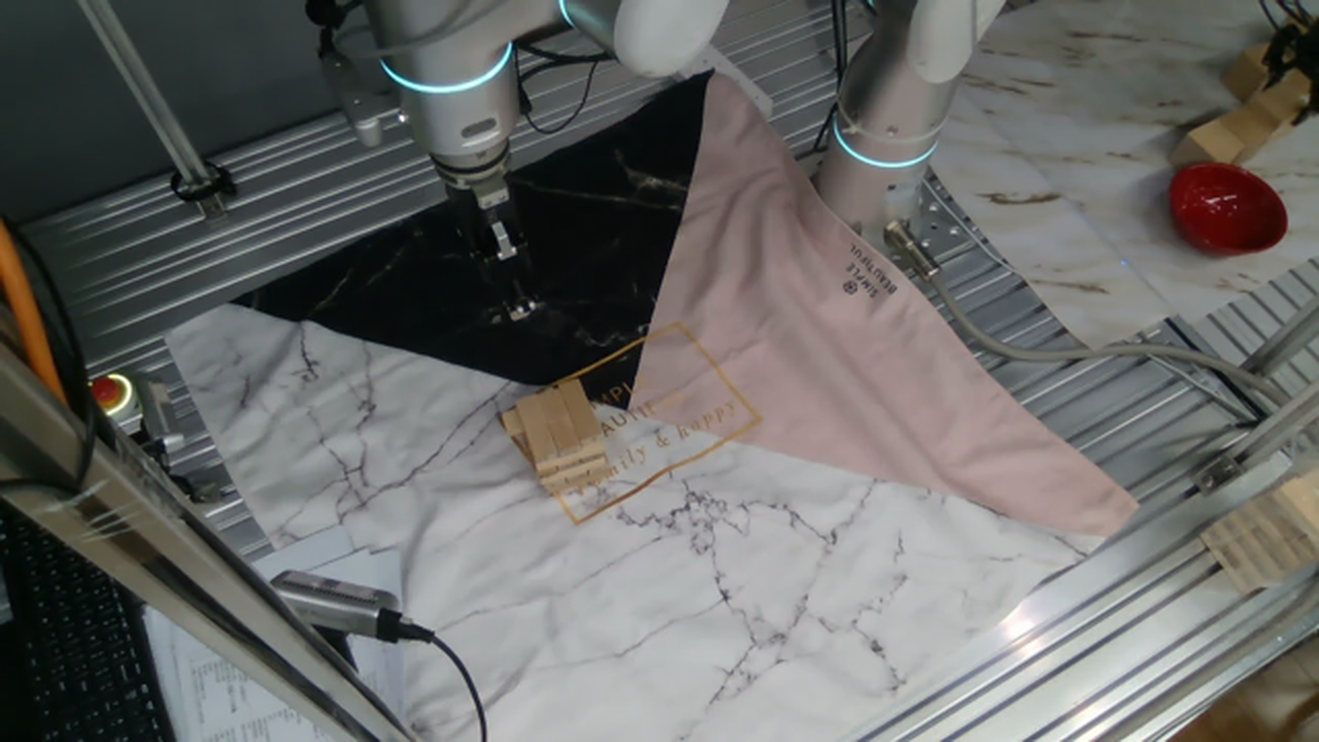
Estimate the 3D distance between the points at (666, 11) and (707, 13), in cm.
4.3
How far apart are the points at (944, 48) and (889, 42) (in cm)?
5.7
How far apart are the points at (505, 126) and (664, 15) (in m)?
0.190
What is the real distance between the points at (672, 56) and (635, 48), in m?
0.034
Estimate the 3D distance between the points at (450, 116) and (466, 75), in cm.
4.2
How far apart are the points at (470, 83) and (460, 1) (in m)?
0.076
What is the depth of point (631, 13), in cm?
63.7
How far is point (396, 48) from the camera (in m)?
0.679
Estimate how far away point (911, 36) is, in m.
0.938
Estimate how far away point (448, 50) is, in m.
0.677
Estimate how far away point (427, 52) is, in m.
0.677
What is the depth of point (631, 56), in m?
0.661
